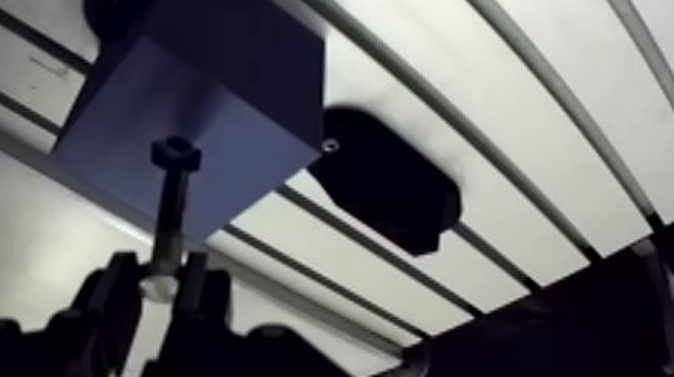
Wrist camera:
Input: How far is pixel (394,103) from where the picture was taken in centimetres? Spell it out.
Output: Twenty-eight centimetres.
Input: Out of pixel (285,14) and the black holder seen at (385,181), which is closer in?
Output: Pixel (285,14).
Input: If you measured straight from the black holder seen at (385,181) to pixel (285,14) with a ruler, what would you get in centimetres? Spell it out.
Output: Nine centimetres.
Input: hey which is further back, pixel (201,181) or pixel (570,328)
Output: Pixel (570,328).
